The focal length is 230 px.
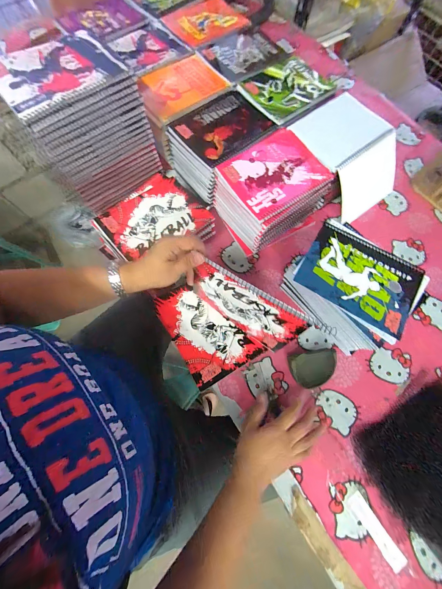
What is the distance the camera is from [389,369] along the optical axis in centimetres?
46.7

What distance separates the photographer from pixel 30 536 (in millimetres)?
154

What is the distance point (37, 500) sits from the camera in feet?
0.55

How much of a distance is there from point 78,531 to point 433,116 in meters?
1.94

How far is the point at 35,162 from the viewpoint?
1044mm

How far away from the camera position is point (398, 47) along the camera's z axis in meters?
1.09

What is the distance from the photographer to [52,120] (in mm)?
379

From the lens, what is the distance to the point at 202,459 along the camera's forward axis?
0.42m

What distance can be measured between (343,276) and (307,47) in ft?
2.85

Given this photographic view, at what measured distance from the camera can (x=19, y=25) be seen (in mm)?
755

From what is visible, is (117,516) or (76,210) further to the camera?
(76,210)

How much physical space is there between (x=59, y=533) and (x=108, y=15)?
103.6cm

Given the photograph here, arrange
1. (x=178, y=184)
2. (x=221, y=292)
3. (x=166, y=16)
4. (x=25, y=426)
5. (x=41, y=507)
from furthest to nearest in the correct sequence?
1. (x=166, y=16)
2. (x=178, y=184)
3. (x=221, y=292)
4. (x=25, y=426)
5. (x=41, y=507)

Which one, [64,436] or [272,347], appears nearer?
[64,436]

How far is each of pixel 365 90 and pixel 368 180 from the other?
40.5 cm

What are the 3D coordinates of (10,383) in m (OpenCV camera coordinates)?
(-0.187, 0.079, 0.206)

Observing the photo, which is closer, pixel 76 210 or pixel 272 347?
pixel 272 347

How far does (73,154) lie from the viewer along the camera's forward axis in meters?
0.44

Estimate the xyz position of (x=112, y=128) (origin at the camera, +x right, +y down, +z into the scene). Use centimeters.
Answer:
(-21.0, -32.2, 45.0)

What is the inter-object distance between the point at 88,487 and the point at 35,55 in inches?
24.79

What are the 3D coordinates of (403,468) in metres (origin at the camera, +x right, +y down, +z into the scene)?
(0.307, 0.293, 0.390)

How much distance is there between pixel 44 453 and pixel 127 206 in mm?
440

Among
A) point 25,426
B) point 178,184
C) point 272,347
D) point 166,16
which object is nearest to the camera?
point 25,426
